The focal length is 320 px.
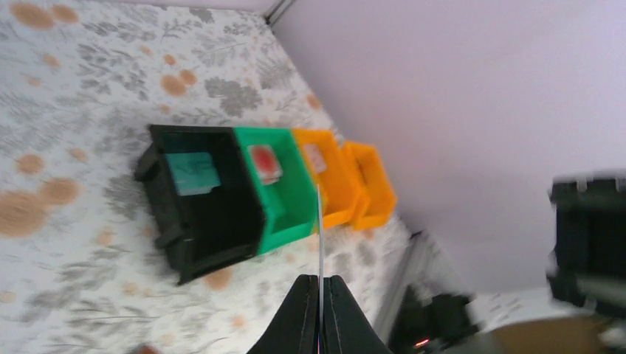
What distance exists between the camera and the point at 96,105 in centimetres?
40.8

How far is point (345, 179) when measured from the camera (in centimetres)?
62.0

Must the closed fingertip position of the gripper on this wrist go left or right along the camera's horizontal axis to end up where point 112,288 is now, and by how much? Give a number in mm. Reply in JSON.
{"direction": "left", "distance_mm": 216}

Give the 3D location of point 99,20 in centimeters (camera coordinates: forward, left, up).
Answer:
(46.6, 31.7, 23.0)

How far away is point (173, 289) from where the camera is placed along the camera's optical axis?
378 mm

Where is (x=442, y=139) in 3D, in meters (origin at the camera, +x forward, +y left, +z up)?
(0.789, -0.317, 0.090)

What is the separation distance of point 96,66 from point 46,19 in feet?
0.25

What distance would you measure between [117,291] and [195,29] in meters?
0.49

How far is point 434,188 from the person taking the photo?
2.772 feet

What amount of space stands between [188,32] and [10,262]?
0.46m

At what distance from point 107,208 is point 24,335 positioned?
0.14m

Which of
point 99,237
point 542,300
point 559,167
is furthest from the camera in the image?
point 559,167

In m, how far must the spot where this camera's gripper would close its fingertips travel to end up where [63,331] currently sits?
0.33

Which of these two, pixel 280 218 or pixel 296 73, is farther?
pixel 296 73

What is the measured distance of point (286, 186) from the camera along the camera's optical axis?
0.55 meters

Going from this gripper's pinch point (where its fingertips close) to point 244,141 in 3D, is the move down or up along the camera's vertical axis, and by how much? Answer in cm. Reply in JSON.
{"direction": "up", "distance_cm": 8.3}

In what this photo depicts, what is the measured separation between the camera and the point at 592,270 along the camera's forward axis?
0.23 m

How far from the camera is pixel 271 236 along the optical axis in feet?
1.50

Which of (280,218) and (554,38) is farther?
(554,38)

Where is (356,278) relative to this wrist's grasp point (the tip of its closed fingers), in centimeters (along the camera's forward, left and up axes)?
(52.7, -8.1, -16.5)

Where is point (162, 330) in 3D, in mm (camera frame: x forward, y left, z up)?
(351, 169, -172)

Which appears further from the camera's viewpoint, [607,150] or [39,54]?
[607,150]

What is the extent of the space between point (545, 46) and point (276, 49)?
0.58 meters

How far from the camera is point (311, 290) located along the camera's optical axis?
0.08 m

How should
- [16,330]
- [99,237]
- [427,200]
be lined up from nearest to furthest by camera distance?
[16,330] < [99,237] < [427,200]

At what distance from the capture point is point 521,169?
2.409ft

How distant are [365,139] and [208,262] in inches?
23.77
